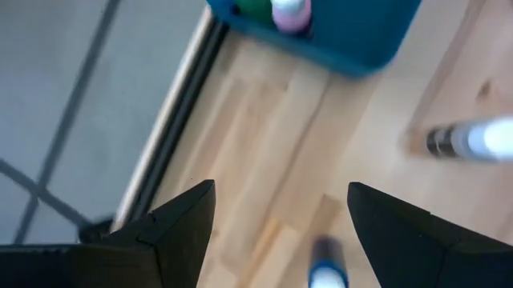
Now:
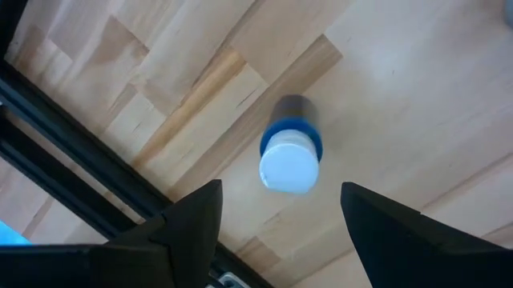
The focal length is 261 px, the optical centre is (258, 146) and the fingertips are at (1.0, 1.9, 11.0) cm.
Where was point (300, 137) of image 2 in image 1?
[331, 272]
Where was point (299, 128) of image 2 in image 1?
[328, 265]
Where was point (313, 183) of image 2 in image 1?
out of view
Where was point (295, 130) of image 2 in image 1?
[326, 267]
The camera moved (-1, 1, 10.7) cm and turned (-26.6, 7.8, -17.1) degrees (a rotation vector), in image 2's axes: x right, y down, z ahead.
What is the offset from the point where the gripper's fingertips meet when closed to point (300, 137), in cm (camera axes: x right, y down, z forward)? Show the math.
Same point in image 1: (331, 272)
Lens distortion: small
With the camera's turn undone = (331, 272) rotated by (26.6, -7.8, 17.1) degrees = (270, 151)
Parallax in x = 270 - 300 = -30 px
Pixels from centre = 270 - 258 = 12 px
Depth = (focal length * move right - pixels from centre * move ahead) / parallax = (261 * (-1) - 12 * 10.7) / (-30) = (-261 - 128.4) / (-30) = -389.4 / (-30) = 13.0 cm
Right of the camera = (x - centre x) * depth / focal length = (300 - 258) * 13.0 / 261 = 2.1 cm
Down from the camera = (y - centre y) * depth / focal length = (137 - 146) * 13.0 / 261 = -0.4 cm
From the fingertips = (right, down, depth) - fingertips = (2.1, -0.4, 13.0) - (1.0, 1.9, 11.0) = (1.1, -2.3, 2.0) cm
Between the fingers? no
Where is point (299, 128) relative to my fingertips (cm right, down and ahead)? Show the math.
Same point in image 1: (328, 265)
Lens distortion: small
With the camera's turn undone = (328, 265) rotated by (26.6, -7.8, 17.1) degrees = (269, 145)
Parallax in x = 269 - 299 = -30 px
Pixels from centre = 269 - 258 = 11 px
Depth = (focal length * move right - pixels from centre * move ahead) / parallax = (261 * (-1) - 11 * 10.7) / (-30) = (-261 - 117.7) / (-30) = -378.7 / (-30) = 12.6 cm
Right of the camera = (x - centre x) * depth / focal length = (299 - 258) * 12.6 / 261 = 2.0 cm
Down from the camera = (y - centre y) * depth / focal length = (128 - 146) * 12.6 / 261 = -0.9 cm
From the fingertips = (right, down, depth) - fingertips = (2.0, -0.9, 12.6) - (1.0, 1.9, 11.0) = (1.0, -2.8, 1.6) cm
Between the fingers? no
